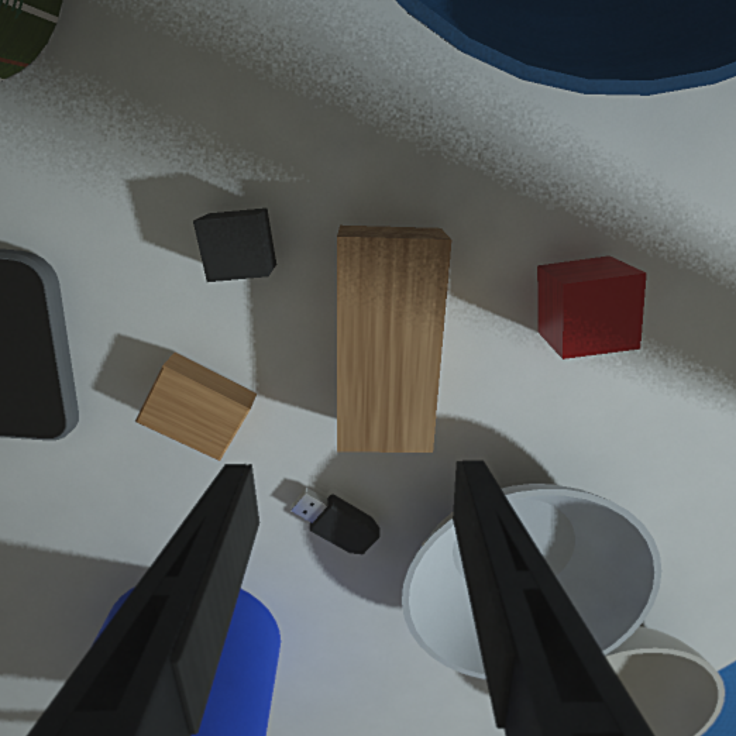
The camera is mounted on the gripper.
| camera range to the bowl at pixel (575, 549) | 0.243 m |
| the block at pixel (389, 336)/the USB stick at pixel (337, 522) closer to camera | the block |
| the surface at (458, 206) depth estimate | 0.182 m |
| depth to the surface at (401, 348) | 0.178 m |
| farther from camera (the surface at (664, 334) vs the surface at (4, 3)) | the surface at (664, 334) |
